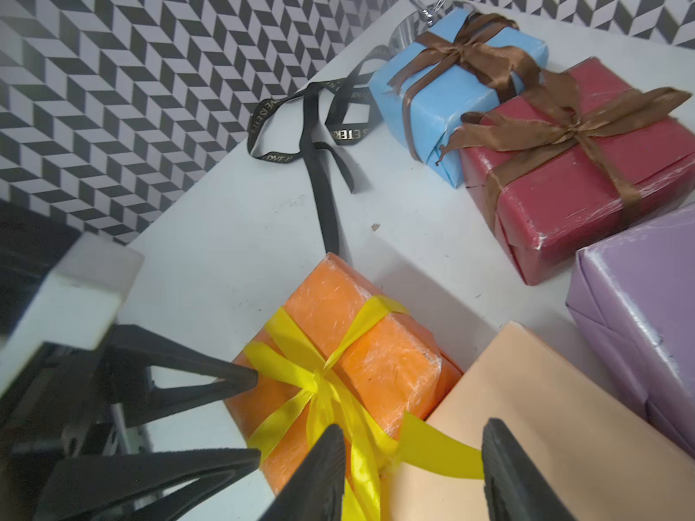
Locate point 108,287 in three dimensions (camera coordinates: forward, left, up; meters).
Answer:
(0.124, 0.088, -0.010)

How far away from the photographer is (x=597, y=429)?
0.451ft

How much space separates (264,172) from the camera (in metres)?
0.474

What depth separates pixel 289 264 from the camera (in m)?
0.363

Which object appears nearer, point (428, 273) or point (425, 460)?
point (425, 460)

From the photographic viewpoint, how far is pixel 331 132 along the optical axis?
1.406 ft

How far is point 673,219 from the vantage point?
0.149m

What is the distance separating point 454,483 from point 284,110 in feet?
1.791

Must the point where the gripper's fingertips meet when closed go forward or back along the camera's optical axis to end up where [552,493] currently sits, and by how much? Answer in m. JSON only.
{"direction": "back", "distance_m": 0.035}

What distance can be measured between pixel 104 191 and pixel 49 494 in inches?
18.93

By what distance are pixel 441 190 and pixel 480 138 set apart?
100mm

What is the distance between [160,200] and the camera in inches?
21.33

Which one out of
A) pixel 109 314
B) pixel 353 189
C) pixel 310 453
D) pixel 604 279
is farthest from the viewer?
pixel 353 189

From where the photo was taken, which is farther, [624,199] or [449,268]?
[449,268]

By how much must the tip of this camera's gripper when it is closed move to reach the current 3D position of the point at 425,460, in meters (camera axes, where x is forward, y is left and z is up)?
(0.066, -0.025, -0.052)

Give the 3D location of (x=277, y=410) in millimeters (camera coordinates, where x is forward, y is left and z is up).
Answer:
(205, 46, -96)

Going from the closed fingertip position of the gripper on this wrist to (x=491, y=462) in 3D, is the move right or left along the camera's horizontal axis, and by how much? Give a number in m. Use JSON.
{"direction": "right", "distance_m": 0.019}

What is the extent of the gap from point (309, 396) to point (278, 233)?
23.6 centimetres

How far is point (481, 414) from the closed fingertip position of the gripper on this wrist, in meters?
0.102

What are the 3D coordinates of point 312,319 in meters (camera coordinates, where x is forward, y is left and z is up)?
(0.227, 0.024, -0.042)

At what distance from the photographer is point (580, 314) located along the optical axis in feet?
0.624

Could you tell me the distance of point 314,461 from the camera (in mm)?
71

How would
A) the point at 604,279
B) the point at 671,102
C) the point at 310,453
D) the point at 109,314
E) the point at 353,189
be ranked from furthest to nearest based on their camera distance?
the point at 353,189 > the point at 671,102 > the point at 604,279 > the point at 109,314 > the point at 310,453

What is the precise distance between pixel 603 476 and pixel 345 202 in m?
0.325

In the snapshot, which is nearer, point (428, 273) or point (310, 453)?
point (310, 453)

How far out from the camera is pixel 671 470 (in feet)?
0.386

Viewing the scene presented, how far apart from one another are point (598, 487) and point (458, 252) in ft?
0.629
